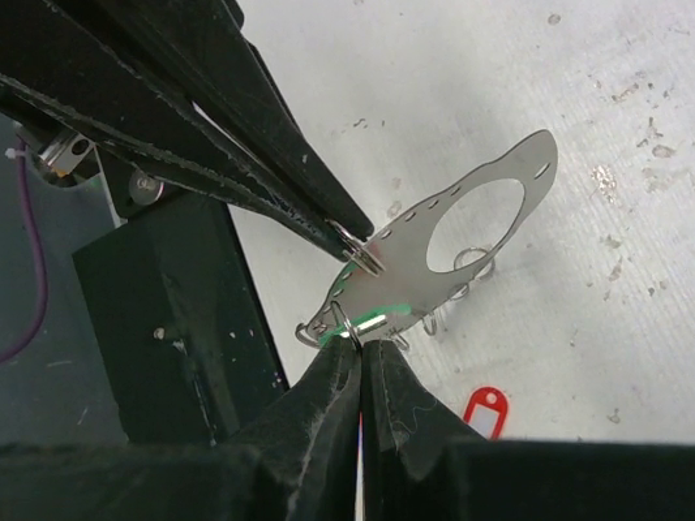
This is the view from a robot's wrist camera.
What depth would a depth sensor at the camera report for the surface at <571, 103>?
[A] 7 in
[B] 13 in
[C] 4 in
[D] 22 in
B
What depth would a depth sensor at the camera report for the surface at <540, 249>?
[A] 13 in
[B] 22 in
A
From where this photo was taken, how far away is the surface at <9, 125>?
[A] 19 in
[B] 3 in
[C] 10 in
[D] 6 in
A
Tell me which of the surface at <562, 190> and the surface at <65, 431> sits nearer to the lens.
[A] the surface at <65, 431>
[B] the surface at <562, 190>
B
Depth of the surface at <82, 212> from the viewer?
[A] 11 in
[B] 17 in
B
